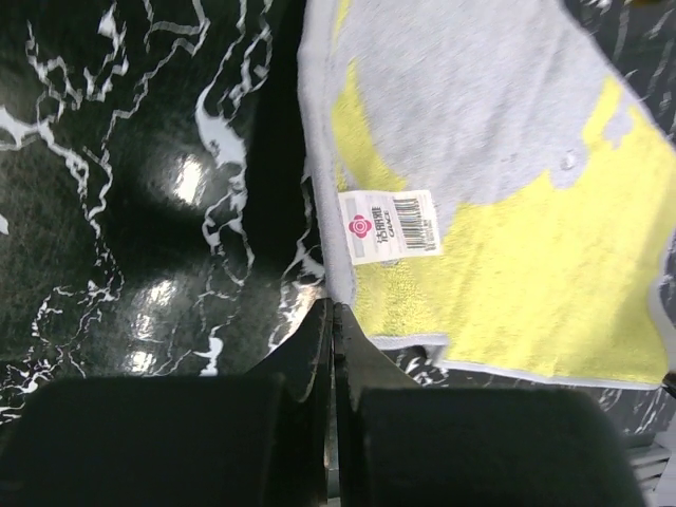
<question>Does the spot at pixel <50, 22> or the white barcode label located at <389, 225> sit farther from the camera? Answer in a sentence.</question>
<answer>Between the spot at pixel <50, 22> and the white barcode label located at <389, 225>, the one lying at greater depth is the white barcode label located at <389, 225>.</answer>
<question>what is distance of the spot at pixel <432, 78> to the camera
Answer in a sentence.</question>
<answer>From the lens, the spot at pixel <432, 78> is about 8.8 inches away.</answer>
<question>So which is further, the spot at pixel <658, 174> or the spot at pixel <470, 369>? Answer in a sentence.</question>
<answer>Seen from the camera, of the spot at pixel <658, 174> and the spot at pixel <470, 369> the further one is the spot at pixel <658, 174>.</answer>
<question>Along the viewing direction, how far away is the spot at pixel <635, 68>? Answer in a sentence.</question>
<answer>Along the camera's viewing axis, the spot at pixel <635, 68> is 12.8 inches out.</answer>
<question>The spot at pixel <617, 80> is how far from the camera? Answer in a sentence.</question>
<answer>The camera is separated from the spot at pixel <617, 80> by 12.5 inches.</answer>
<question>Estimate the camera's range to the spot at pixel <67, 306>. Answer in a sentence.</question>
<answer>The spot at pixel <67, 306> sits 6.5 inches from the camera.</answer>
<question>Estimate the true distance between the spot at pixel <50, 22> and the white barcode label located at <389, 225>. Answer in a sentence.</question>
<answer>A straight line from the spot at pixel <50, 22> to the white barcode label located at <389, 225> would be 6.8 inches long.</answer>
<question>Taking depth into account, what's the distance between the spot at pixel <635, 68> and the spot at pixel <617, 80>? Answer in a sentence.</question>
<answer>The 3D distance between the spot at pixel <635, 68> and the spot at pixel <617, 80> comes to 1.0 inches.</answer>
